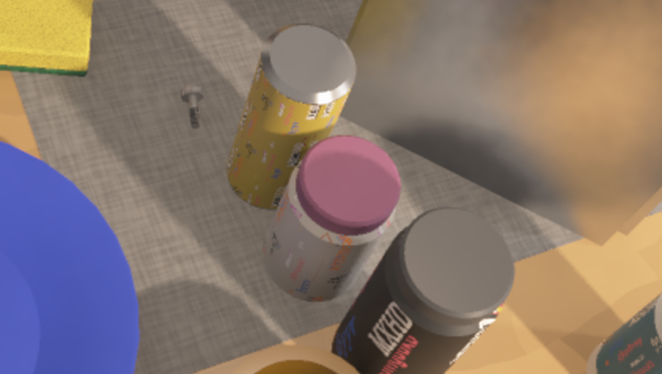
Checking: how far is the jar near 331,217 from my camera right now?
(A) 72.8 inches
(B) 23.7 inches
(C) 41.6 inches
B
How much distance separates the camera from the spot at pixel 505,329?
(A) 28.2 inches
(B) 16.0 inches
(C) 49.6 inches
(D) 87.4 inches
A
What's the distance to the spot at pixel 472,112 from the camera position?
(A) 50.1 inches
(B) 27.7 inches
B
